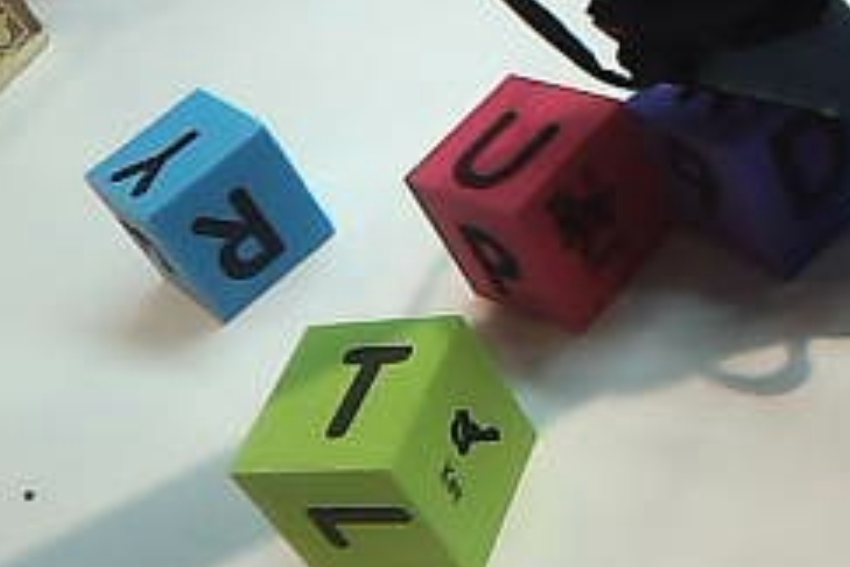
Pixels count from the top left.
<question>Tell me if the blue block located at (x=204, y=187) is wider than 40 millimetres.</question>
<answer>Yes</answer>
<question>How far does the blue block located at (x=204, y=187) lie from the point of view of this shot?</question>
<answer>517 millimetres</answer>
